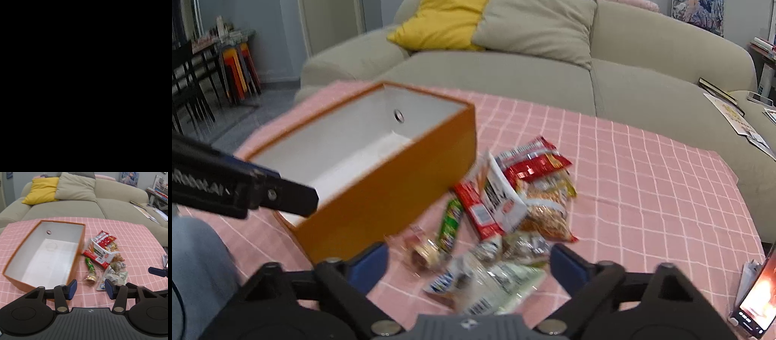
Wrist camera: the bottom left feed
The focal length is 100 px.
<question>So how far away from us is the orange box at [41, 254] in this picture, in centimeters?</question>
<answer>Its depth is about 39.5 centimeters.</answer>
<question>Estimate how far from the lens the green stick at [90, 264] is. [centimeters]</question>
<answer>The camera is 36.6 centimeters from the green stick at [90, 264].</answer>
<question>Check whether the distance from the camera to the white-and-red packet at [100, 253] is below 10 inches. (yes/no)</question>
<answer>No</answer>
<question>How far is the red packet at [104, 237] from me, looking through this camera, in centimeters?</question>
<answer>Depth: 42.8 centimeters.</answer>
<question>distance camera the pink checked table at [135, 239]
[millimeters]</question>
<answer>It's about 524 millimeters away.</answer>
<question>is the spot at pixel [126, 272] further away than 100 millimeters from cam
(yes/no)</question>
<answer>Yes</answer>
